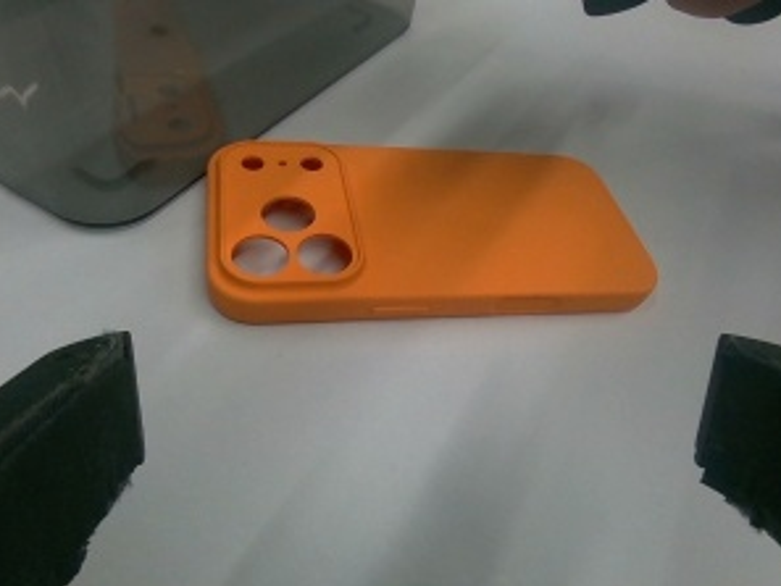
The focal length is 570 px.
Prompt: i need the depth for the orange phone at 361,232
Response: Looks like 0.185 m.

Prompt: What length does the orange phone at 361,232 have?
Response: Looks like 0.152 m.

